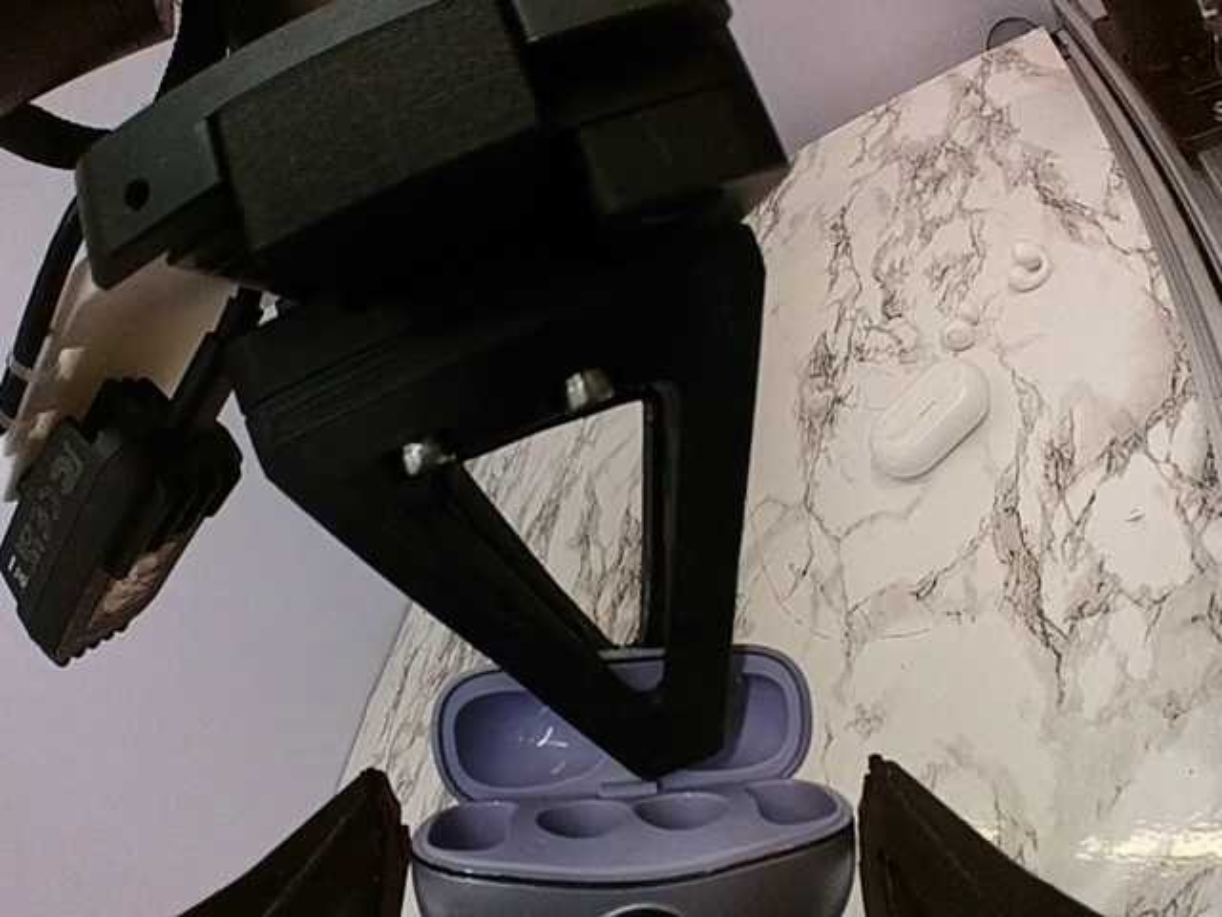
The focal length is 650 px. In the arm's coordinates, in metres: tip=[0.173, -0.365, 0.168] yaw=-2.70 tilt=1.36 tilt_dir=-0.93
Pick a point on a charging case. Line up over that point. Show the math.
Charging case: at (558, 831)
Going straight down, the gripper lands at: (628, 807)
Gap right in the picture: about -0.001 m
Gap up in the picture: about -0.007 m
Picture right, in the arm's axes = (cos(yaw), sin(yaw)) = (cos(-2.70), sin(-2.70)) = (-0.904, -0.427)
Picture up, in the arm's axes = (-sin(yaw), cos(yaw)) = (0.427, -0.904)
Move = gap right * picture right + gap up * picture up = -0.001 * (-0.904, -0.427) + (-0.007) * (0.427, -0.904) = (-0.002, 0.007) m
New position = tip + move = (0.173, -0.365) + (-0.002, 0.007) = (0.171, -0.358) m
Distance to move = sqrt((-0.002)^2 + 0.007^2) = 0.007 m
Lined up to begin with (within 0.02 m)? 0.007 < 0.02, so yes
